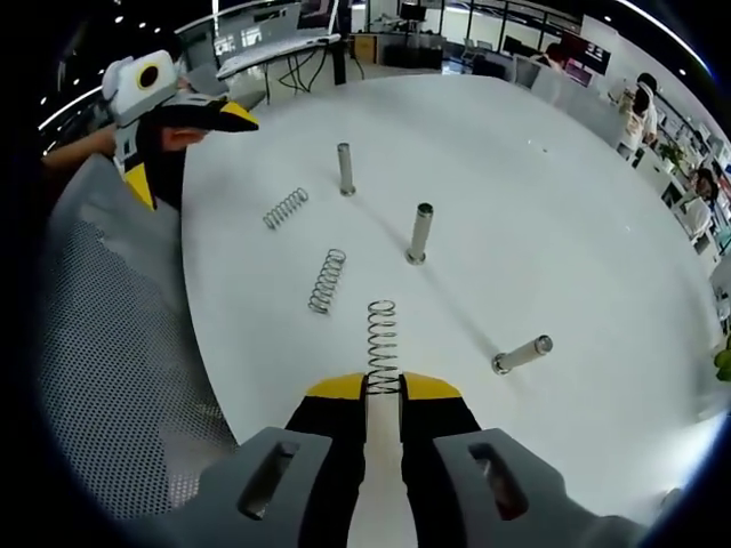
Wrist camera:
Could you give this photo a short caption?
Gripper holding a spring over a white table
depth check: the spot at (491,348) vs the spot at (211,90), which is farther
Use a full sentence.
In this photo, of the spot at (491,348) and the spot at (211,90), the more distant one is the spot at (211,90).
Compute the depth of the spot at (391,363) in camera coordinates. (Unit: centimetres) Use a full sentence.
The distance from the camera to the spot at (391,363) is 16 centimetres.
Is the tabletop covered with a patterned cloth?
No, it's plain white.
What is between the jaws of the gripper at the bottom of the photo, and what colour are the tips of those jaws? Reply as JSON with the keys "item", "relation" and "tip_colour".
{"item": "metal coil spring", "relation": "between the gripper jaws", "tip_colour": "yellow"}
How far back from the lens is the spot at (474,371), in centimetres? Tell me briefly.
The depth of the spot at (474,371) is 15 centimetres.
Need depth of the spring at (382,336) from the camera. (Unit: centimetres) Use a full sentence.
The range from the camera to the spring at (382,336) is 17 centimetres.
